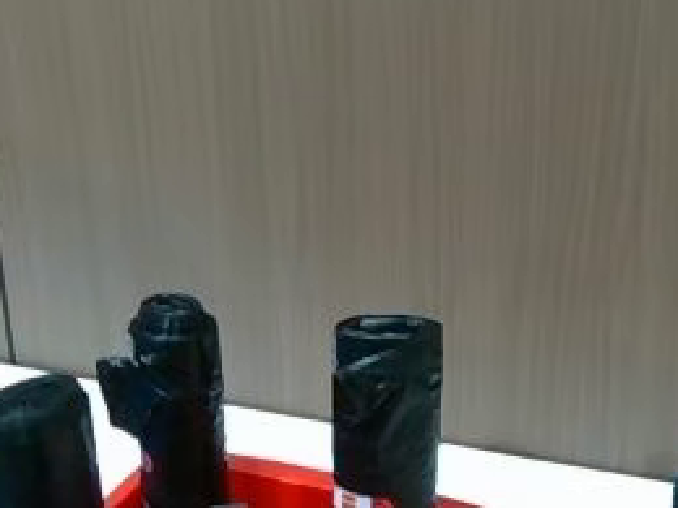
The camera is separated from point (x=40, y=402) by 37.6cm.
The camera is separated from point (x=376, y=115) by 60.1cm.
The camera is separated from point (x=243, y=433) by 68.1cm.
The camera is separated from point (x=546, y=115) by 56.2cm.
